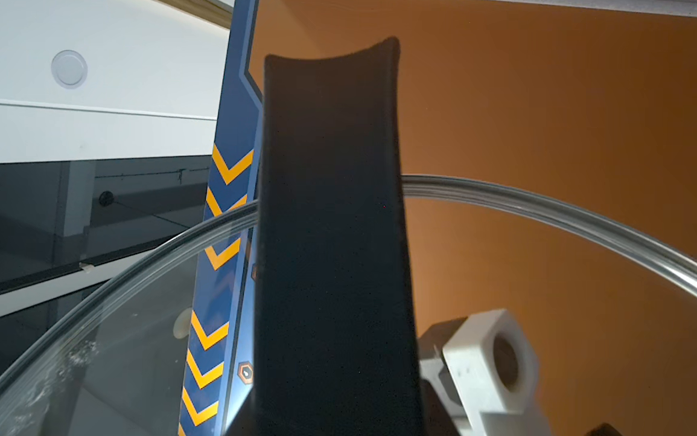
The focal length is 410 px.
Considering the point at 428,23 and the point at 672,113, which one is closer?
the point at 672,113

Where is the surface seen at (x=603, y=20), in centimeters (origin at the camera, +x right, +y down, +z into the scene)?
(34.9, -25.4, 53.8)

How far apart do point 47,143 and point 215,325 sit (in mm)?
1231

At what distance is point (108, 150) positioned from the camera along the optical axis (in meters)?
1.804

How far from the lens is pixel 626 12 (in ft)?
1.729

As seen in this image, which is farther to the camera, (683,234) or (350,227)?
(683,234)

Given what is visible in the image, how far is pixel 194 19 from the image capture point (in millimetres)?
1967

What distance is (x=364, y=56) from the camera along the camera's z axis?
107 mm

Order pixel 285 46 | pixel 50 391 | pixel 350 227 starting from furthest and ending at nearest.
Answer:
pixel 285 46 → pixel 50 391 → pixel 350 227

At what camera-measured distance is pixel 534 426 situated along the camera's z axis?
0.605 feet

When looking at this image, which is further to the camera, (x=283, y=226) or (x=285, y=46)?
(x=285, y=46)

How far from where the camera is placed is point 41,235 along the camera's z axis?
2.118 m

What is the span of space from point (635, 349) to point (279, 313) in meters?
0.673

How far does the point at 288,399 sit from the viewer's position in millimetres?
75

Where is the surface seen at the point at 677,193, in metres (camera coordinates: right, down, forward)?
(0.434, -0.033, 0.543)

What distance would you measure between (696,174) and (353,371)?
2.121 ft

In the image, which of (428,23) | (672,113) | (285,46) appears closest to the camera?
(672,113)

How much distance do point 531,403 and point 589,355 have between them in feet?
1.704

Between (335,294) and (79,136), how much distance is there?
196.2cm

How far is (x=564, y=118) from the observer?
0.575m

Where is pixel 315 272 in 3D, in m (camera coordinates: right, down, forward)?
(-0.007, 0.010, 0.082)

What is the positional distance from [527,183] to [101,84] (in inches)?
68.39

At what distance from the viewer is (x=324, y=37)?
684 mm
